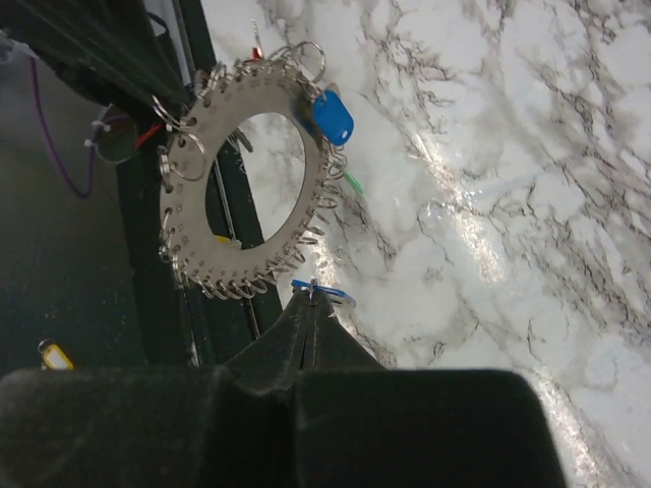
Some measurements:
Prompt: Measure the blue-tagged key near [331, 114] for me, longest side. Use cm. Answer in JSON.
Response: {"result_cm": 3.3}

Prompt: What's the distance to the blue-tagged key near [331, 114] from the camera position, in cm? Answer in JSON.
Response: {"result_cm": 24.0}

